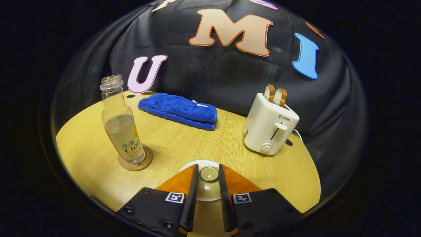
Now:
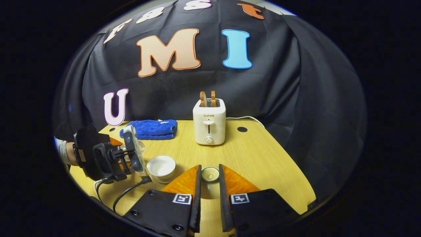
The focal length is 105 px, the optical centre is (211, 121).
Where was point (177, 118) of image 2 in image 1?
[217, 106]
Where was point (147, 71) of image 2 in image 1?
[202, 40]
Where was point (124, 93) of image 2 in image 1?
[161, 60]
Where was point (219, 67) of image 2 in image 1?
[287, 66]
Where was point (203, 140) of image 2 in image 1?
[258, 145]
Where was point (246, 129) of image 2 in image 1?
[291, 144]
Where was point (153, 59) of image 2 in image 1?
[214, 31]
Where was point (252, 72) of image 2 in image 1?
[315, 85]
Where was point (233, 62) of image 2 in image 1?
[301, 66]
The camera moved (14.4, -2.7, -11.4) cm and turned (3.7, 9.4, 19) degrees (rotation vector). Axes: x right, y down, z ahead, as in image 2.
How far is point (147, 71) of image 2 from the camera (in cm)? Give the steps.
Match in image 1: (202, 40)
Lens distortion: too large to triangulate
Depth ~ 48.6 cm
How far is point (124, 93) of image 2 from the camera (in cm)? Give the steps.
Match in image 1: (161, 60)
Lens distortion: too large to triangulate
Depth ~ 54.2 cm
